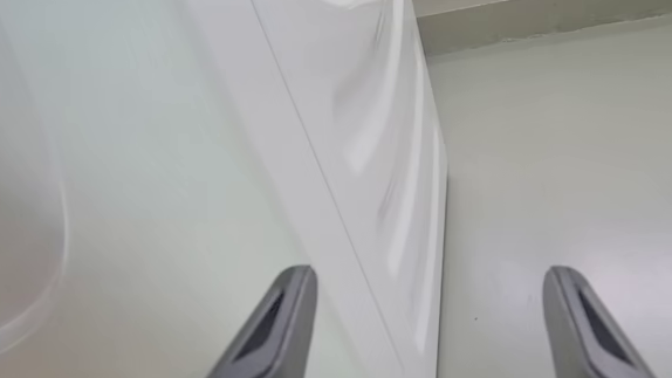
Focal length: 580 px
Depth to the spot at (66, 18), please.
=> The camera is 20.1 cm from the spot at (66, 18).
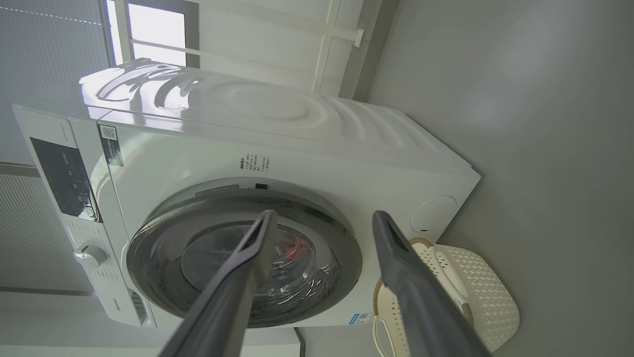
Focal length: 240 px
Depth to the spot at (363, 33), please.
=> The camera is 104.2 cm from the spot at (363, 33).
